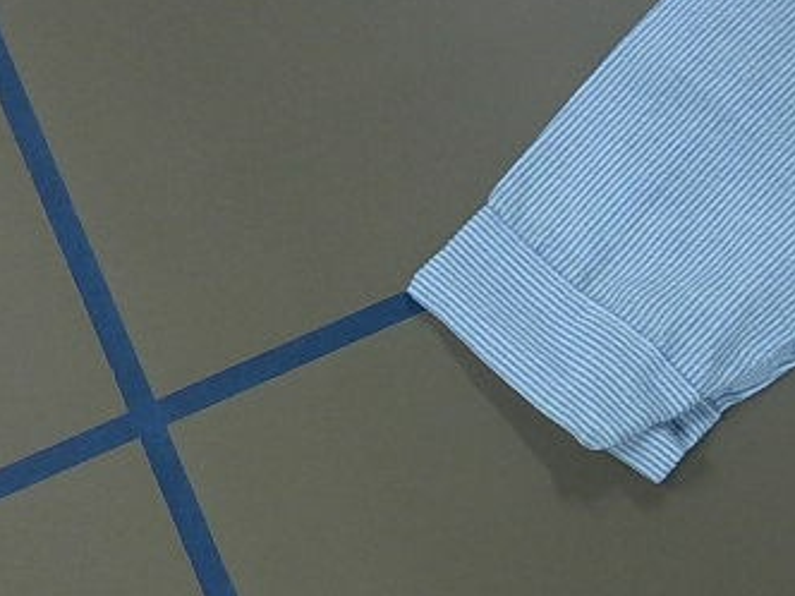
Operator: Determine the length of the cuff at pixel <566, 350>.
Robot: 4.4 in
